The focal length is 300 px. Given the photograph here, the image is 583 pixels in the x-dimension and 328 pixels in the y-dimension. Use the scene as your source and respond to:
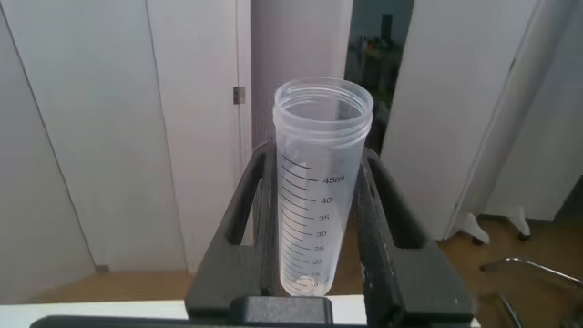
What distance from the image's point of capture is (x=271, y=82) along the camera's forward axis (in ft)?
3.021

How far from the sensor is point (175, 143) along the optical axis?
1015 millimetres

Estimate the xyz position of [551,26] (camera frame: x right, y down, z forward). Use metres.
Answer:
(0.970, -0.519, 1.083)

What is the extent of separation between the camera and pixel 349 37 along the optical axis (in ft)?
2.573

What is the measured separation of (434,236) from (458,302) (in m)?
1.603

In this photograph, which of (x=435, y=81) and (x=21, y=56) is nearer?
(x=21, y=56)

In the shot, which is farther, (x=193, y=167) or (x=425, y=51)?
(x=425, y=51)

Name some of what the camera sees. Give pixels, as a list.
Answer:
- empty clear graduated tube (321,182)

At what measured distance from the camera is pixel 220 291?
0.067 meters

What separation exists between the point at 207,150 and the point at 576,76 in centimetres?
158.7

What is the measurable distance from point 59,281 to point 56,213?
339mm

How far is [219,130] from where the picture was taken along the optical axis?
0.805 meters

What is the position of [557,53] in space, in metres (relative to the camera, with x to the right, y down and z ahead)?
(1.146, -0.487, 1.253)

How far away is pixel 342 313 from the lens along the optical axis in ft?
1.320

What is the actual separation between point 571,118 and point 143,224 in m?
1.973

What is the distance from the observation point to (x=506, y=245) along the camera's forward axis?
1.516 m

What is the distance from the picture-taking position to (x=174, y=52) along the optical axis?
2.724 ft

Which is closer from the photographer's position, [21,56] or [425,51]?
[21,56]
